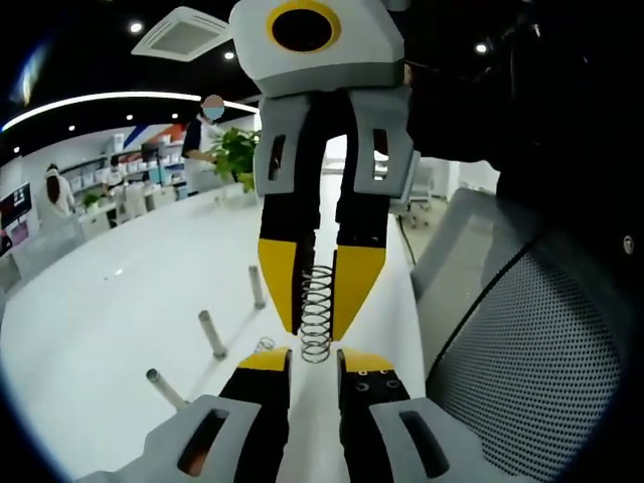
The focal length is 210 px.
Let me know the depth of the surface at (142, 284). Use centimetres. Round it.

About 29 centimetres from the camera.

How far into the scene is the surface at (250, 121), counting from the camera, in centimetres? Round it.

441 centimetres from the camera.

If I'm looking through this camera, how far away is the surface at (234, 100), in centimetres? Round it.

The camera is 382 centimetres from the surface at (234, 100).

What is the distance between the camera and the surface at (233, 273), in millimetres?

341 millimetres.

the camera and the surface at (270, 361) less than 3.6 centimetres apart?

No

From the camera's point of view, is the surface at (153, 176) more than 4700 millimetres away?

No

